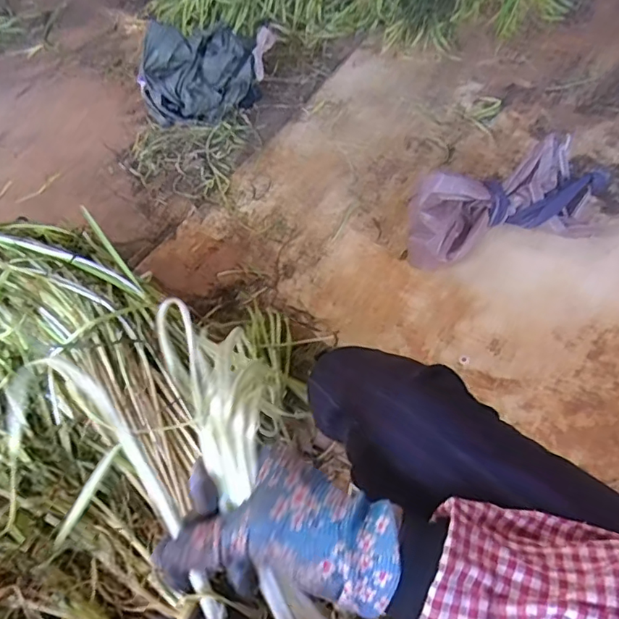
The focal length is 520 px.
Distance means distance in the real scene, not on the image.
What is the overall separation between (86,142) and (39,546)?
0.862 meters

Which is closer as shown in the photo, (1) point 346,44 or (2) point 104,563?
(2) point 104,563

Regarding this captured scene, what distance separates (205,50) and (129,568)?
0.936 m

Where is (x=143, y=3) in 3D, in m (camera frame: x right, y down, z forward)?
(-0.423, -0.778, 1.357)

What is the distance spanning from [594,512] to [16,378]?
0.554m

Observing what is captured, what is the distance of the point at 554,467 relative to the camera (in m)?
0.366

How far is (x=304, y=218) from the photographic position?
0.964 metres

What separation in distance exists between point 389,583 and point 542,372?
58.8 cm

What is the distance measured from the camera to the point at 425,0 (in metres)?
1.210

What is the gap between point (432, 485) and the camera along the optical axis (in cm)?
32.8

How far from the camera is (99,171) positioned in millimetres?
1046

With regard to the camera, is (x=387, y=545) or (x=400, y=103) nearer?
(x=387, y=545)

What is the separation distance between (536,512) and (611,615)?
0.210 ft

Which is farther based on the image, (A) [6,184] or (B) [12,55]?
(B) [12,55]

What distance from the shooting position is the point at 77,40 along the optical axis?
1.255 metres

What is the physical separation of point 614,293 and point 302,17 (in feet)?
2.995

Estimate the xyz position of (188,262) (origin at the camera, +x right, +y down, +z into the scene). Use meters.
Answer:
(-0.210, -0.081, 0.911)

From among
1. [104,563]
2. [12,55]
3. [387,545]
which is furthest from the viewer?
[12,55]

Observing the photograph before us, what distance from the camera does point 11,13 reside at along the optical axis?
1.364 meters

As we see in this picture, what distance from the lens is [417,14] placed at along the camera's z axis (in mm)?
1209

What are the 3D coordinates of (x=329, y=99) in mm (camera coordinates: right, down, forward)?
(43, -446, 1132)

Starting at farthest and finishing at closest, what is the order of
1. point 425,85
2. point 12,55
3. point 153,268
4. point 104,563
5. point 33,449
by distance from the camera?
point 12,55 → point 425,85 → point 153,268 → point 33,449 → point 104,563

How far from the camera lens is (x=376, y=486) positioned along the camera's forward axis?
0.364 metres
